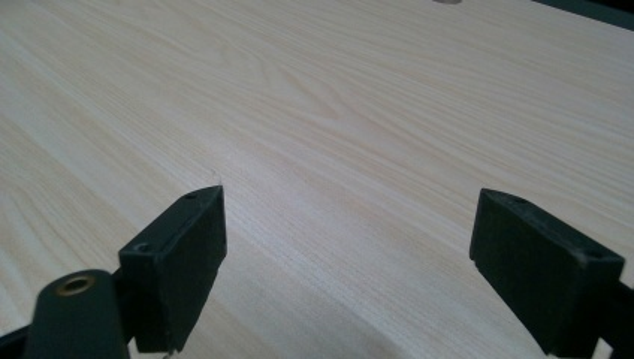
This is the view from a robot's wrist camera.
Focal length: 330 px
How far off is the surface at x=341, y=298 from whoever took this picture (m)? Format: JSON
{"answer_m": 0.139}
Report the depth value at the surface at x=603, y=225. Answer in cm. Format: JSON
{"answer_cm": 17.8}
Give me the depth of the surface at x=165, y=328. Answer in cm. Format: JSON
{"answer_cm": 6.1}
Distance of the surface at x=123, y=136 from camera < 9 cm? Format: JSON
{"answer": false}
